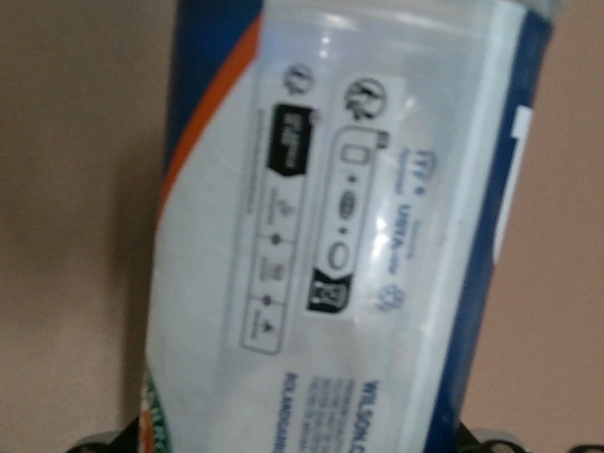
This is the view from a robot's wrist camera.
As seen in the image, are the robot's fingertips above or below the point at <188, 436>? above
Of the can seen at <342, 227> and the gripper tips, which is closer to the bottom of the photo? the gripper tips
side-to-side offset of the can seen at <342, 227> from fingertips right 1.2 centimetres
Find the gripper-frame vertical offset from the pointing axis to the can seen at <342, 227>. up 6.7 centimetres
